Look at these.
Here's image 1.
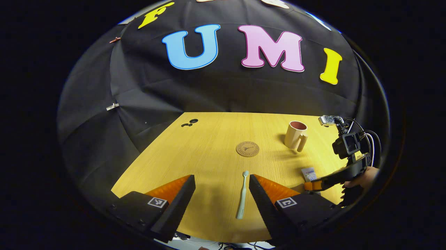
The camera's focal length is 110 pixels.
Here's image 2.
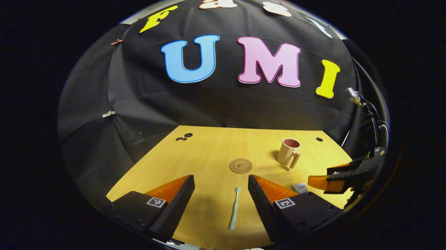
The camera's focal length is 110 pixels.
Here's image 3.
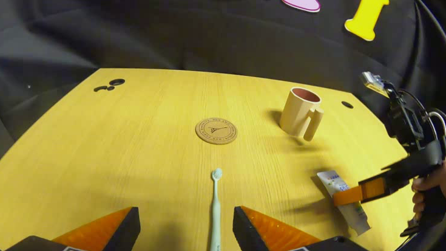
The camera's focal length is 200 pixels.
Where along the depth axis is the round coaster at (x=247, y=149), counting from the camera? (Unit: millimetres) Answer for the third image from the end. 404 millimetres
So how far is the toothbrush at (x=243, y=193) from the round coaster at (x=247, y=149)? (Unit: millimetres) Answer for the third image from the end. 199 millimetres
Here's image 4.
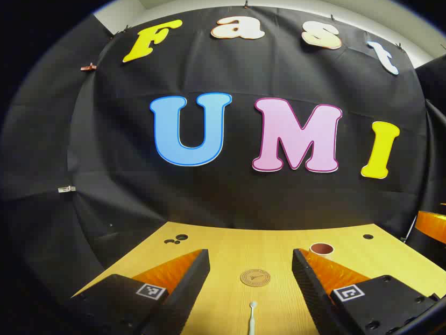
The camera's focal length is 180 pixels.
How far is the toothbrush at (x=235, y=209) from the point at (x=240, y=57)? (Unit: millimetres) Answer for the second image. 688 millimetres
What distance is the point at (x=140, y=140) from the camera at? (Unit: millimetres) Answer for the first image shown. 634 millimetres
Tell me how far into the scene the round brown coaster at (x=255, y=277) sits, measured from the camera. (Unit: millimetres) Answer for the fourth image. 397 millimetres
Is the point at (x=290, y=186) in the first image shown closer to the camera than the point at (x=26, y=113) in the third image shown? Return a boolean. true
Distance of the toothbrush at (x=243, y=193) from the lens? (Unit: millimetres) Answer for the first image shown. 239 millimetres
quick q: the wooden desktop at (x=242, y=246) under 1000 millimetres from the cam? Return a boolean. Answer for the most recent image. true
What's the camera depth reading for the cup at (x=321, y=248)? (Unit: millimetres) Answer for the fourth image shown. 398 millimetres
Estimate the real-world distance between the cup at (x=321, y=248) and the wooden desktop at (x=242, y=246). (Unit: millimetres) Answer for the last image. 291 millimetres
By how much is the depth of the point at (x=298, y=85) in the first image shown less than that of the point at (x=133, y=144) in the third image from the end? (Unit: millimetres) 87 millimetres
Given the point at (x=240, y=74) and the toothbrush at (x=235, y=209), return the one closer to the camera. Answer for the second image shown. the toothbrush at (x=235, y=209)
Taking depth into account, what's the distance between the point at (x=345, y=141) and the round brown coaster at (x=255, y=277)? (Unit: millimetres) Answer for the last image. 666 millimetres
